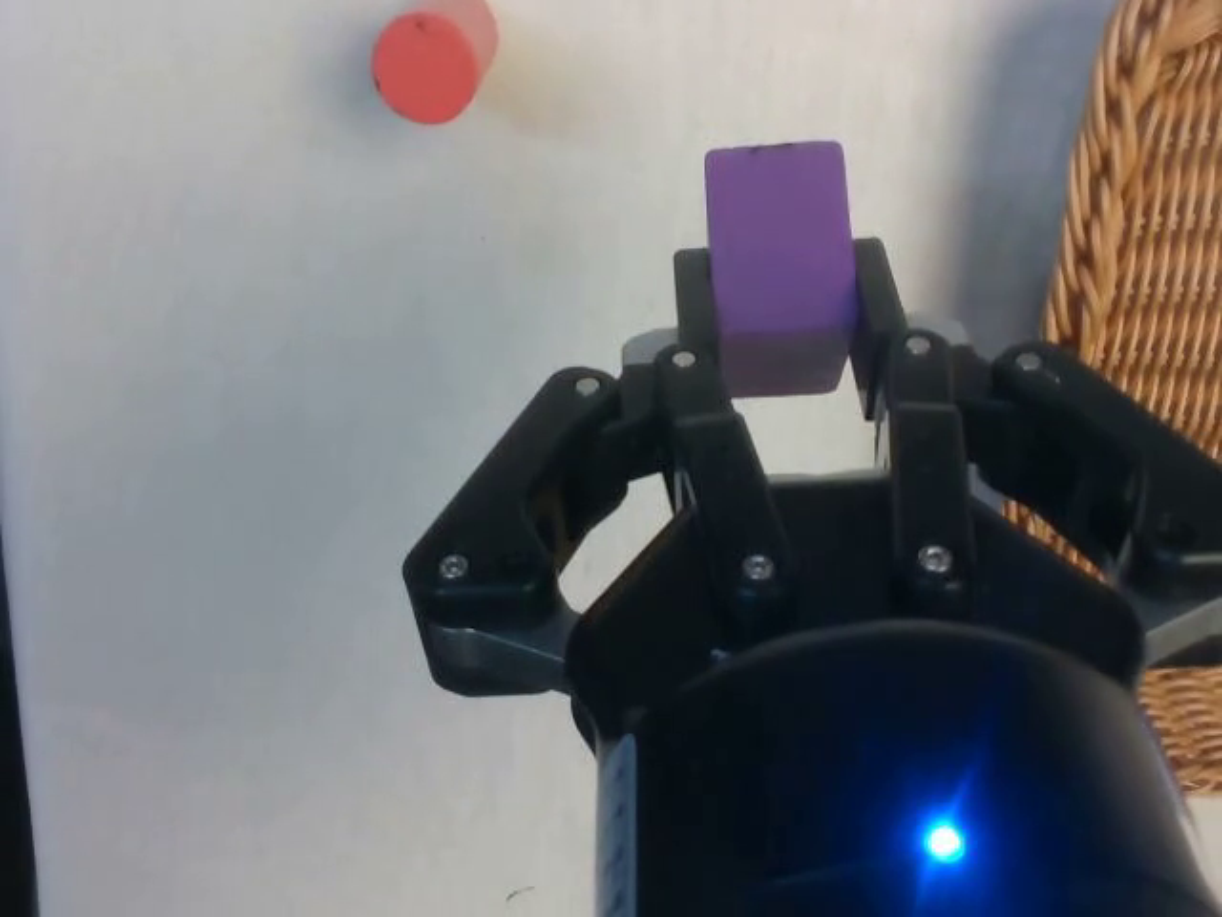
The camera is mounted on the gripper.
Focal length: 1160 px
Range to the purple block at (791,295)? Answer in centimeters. Roughly 20.3 cm from the viewpoint.
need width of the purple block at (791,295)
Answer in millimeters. 25 mm
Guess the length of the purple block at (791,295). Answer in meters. It's about 0.045 m long.
